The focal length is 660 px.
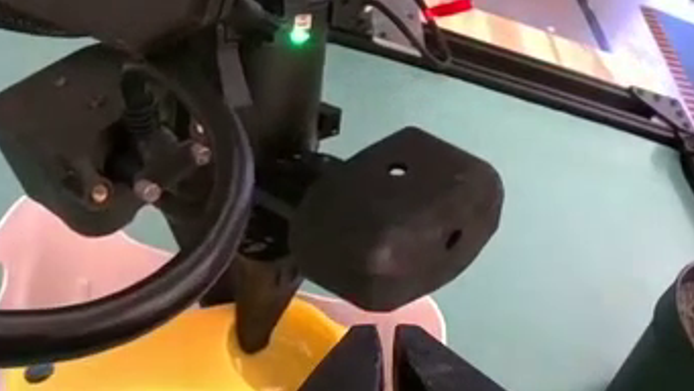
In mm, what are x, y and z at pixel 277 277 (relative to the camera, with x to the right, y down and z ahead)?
(-24, 29, 227)

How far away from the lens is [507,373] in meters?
0.394

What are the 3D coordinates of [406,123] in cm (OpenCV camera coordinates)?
(4.8, -5.8, 54.9)

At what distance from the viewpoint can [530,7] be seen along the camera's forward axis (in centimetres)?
299.3

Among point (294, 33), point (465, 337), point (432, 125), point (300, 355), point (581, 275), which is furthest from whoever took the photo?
point (432, 125)

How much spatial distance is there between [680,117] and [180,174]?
0.631 m

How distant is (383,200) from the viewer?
0.618ft

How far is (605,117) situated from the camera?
648 millimetres

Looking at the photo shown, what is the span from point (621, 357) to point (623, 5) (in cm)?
330.3

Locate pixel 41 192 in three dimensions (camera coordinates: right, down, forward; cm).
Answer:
(-8.2, -0.1, 17.7)

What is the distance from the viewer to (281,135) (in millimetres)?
213

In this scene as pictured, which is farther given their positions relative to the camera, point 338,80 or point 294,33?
point 338,80

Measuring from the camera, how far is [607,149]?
622 mm

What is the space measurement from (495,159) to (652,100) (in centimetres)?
24.1

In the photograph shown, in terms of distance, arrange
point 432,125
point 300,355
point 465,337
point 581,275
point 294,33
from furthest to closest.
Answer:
point 432,125
point 581,275
point 465,337
point 300,355
point 294,33

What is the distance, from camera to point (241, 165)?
133 mm

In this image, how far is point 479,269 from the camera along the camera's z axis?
0.452m

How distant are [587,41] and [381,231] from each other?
296.9 cm

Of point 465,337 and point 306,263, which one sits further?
point 465,337

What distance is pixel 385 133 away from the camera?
0.530 metres

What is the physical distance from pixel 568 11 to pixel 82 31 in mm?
3245

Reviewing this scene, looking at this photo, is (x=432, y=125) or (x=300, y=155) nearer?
(x=300, y=155)

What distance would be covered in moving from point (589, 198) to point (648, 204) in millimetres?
64
